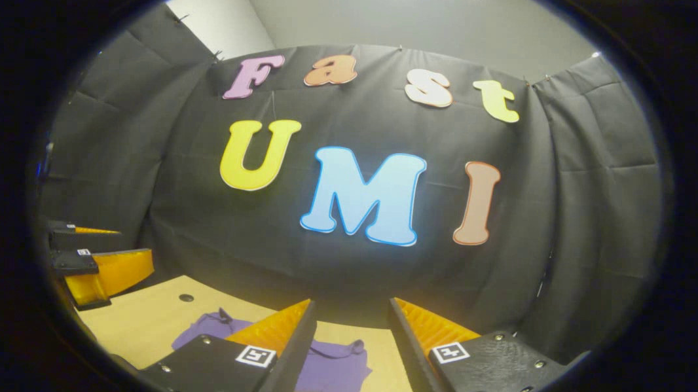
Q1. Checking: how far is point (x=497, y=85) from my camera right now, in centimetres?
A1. 65.3 centimetres

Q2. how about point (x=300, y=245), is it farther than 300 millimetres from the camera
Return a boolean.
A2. true

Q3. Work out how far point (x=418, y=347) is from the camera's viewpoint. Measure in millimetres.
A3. 70 millimetres

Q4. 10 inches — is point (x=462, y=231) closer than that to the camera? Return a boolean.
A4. false

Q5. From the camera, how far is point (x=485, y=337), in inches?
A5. 2.3 inches

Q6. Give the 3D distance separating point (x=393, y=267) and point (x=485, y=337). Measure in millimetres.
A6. 556 millimetres

